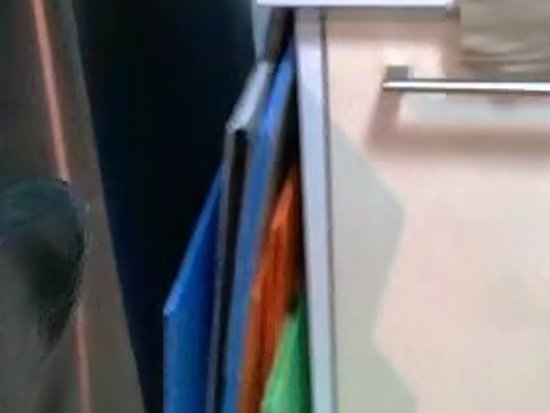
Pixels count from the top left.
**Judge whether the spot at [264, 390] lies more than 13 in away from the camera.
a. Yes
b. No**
a

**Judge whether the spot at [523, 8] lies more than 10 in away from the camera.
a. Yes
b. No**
a

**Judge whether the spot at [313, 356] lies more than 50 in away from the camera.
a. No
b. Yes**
a

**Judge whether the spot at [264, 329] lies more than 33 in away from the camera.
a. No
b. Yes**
a

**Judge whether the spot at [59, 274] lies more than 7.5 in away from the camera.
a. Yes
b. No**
b

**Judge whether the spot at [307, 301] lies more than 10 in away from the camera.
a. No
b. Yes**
b

